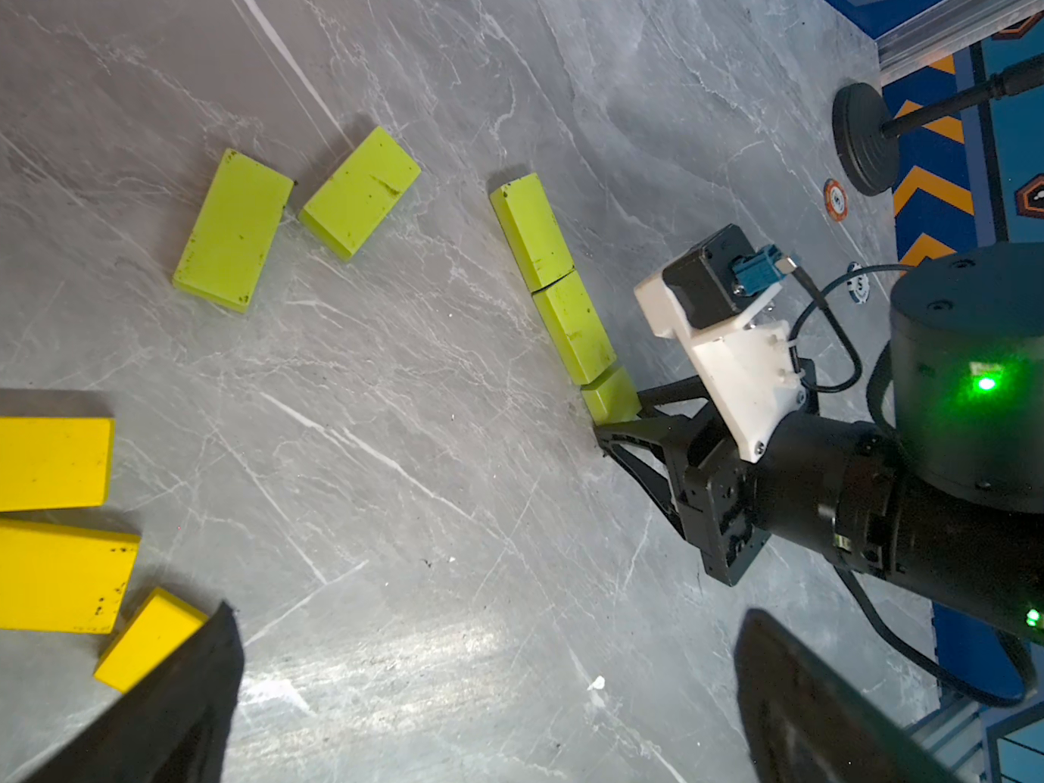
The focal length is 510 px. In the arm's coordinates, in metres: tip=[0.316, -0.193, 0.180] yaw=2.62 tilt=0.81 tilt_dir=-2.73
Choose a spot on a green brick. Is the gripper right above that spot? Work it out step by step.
Green brick: at (522, 205)
Where the gripper would land: (305, 520)
Error right in the image ≈ 0.109 m
Error up in the image ≈ 0.160 m
Image right, in the arm's axes = (cos(yaw), sin(yaw)) = (cos(2.62), sin(2.62)) = (-0.867, 0.498)
Image up, in the arm's axes = (-sin(yaw), cos(yaw)) = (-0.498, -0.867)
Move = error right × image right + error up × image up = 0.109 × (-0.867, 0.498) + 0.160 × (-0.498, -0.867) = (-0.174, -0.084) m
Goal = tip + move = (0.316, -0.193) + (-0.174, -0.084) = (0.142, -0.277) m
Length of the move = √((-0.174)² + (-0.084)²) = 0.193 m
Lined up (within 0.02 m)? 0.193 ≥ 0.02, so no
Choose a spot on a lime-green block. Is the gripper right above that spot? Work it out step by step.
Lime-green block: at (239, 218)
Where the gripper would land: (305, 520)
Error right in the image ≈ -0.036 m
Error up in the image ≈ 0.122 m
Image right, in the arm's axes = (cos(yaw), sin(yaw)) = (cos(2.62), sin(2.62)) = (-0.867, 0.498)
Image up, in the arm's axes = (-sin(yaw), cos(yaw)) = (-0.498, -0.867)
Move = error right × image right + error up × image up = -0.036 × (-0.867, 0.498) + 0.122 × (-0.498, -0.867) = (-0.030, -0.124) m
Goal = tip + move = (0.316, -0.193) + (-0.030, -0.124) = (0.286, -0.317) m
Length of the move = √((-0.030)² + (-0.124)²) = 0.128 m
Lined up (within 0.02 m)? 0.128 ≥ 0.02, so no
